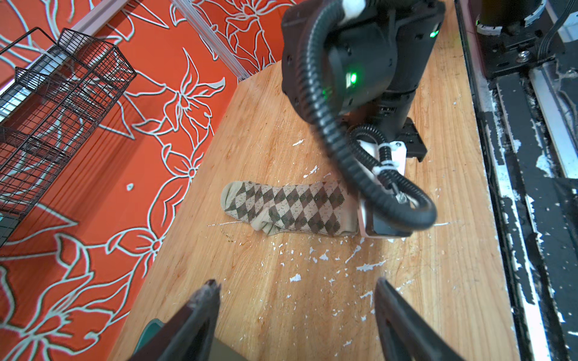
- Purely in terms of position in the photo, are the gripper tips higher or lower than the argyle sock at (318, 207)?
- lower
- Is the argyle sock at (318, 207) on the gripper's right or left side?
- right
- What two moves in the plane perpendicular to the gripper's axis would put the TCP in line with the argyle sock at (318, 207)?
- right: 1.7 inches, then down: 4.1 inches
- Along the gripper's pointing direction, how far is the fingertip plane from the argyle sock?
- 8.2 inches
